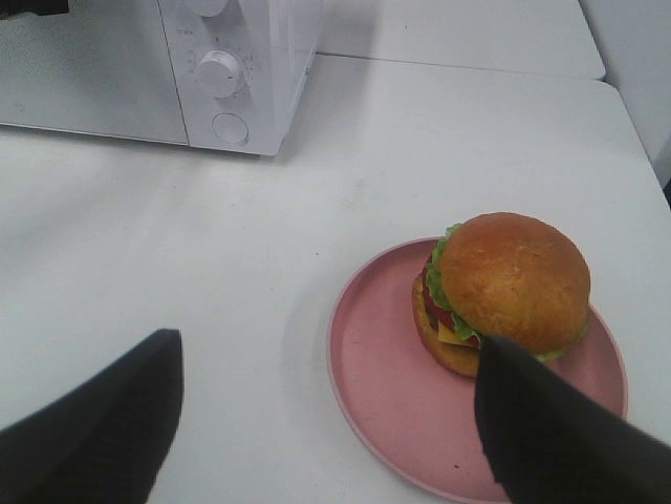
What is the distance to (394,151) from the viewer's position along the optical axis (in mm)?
566

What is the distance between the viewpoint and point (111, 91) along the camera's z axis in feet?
1.659

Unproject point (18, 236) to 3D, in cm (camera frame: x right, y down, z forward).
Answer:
(-28.1, 0.4, 46.8)

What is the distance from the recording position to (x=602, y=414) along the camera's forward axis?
0.089m

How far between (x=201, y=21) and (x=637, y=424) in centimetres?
45.1

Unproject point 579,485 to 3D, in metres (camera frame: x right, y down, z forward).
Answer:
(0.037, 0.039, 0.081)

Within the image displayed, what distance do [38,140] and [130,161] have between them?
0.108 meters

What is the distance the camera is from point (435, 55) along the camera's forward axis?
709 millimetres

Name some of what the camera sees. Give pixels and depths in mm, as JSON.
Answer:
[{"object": "round pink plate", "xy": [388, 368], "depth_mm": 380}, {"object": "burger", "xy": [509, 285], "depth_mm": 312}]

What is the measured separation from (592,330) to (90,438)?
38.5cm

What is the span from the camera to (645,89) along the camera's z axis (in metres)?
0.601

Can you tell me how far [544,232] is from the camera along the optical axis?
0.330 meters

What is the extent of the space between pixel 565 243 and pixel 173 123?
37.8cm

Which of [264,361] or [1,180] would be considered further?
[1,180]

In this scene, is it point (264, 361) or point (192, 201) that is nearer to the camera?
point (264, 361)

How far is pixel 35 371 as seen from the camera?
1.250ft

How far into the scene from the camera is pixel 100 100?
0.514 m

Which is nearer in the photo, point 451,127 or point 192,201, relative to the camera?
point 192,201
